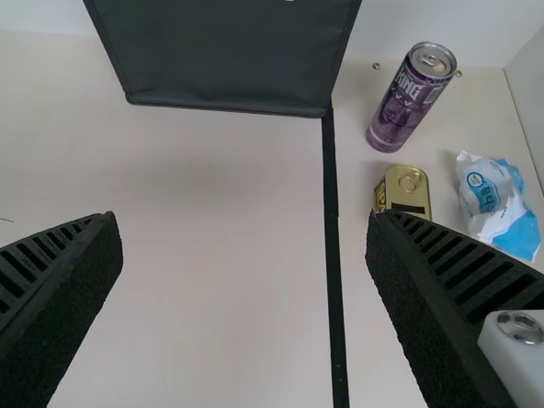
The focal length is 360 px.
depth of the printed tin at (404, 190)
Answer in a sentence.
The printed tin at (404, 190) lies at roughly 44.8 centimetres from the camera.
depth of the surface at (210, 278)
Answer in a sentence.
The surface at (210, 278) lies at roughly 42.9 centimetres from the camera.
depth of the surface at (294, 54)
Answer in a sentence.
The surface at (294, 54) lies at roughly 43.9 centimetres from the camera.
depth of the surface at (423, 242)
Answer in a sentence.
The surface at (423, 242) lies at roughly 9.4 centimetres from the camera.
